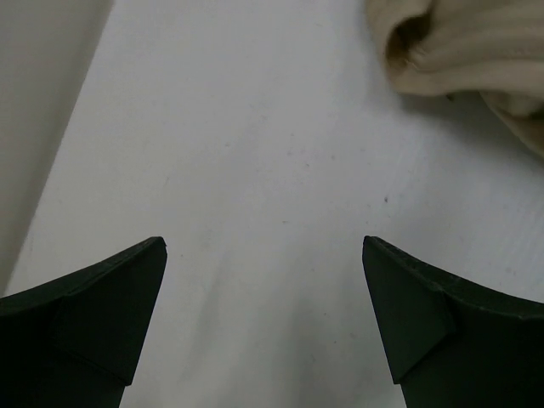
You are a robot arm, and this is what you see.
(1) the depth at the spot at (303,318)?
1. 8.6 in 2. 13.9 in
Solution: 1
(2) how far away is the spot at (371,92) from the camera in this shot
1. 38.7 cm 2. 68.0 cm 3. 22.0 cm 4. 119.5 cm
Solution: 3
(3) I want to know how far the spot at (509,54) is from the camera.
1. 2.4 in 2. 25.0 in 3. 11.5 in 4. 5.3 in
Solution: 4
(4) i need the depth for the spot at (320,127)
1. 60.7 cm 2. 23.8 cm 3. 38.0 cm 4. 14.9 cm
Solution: 2
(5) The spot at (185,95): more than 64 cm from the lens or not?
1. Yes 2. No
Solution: 2
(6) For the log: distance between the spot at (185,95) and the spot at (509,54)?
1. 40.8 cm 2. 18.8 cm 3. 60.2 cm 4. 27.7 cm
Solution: 4
